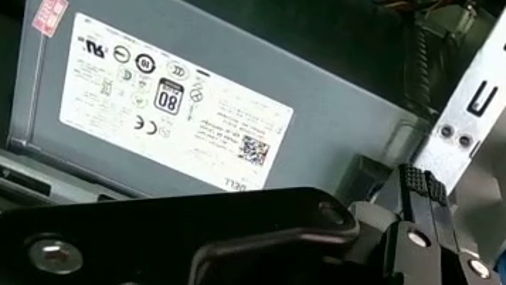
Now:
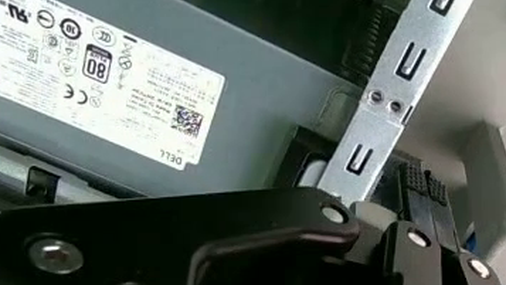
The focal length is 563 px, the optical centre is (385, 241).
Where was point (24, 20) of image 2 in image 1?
[101, 55]
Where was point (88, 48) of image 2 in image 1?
[161, 82]
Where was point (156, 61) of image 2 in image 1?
[227, 94]
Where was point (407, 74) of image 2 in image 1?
[477, 110]
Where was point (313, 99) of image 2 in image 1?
[379, 131]
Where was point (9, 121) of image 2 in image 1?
[78, 150]
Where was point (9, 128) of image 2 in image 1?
[78, 157]
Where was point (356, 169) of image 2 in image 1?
hidden
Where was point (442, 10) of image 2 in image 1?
out of view
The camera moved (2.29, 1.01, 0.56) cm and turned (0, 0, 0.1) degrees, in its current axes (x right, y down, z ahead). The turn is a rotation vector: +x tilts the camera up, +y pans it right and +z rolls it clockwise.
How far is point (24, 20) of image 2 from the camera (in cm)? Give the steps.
Same point in image 1: (101, 55)
Lens distortion: too large to triangulate
Depth ≈ 18.5 cm
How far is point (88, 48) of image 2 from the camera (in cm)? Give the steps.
Same point in image 1: (161, 82)
Lens distortion: small
Without the rotation = (161, 82) rotated by (0, 0, -0.1) degrees = (161, 82)
Disparity in x = 161 − 88 = 73 px
Pixels from centre = 161 − 385 = -224 px
Depth = (focal length × move right − pixels from centre × move ahead) ÷ disparity = (563 × 2.29 − (-224) × 0.56) ÷ 73 = (1289.27 − (-125.44)) ÷ 73 = 1414.71 ÷ 73 = 19.4 cm
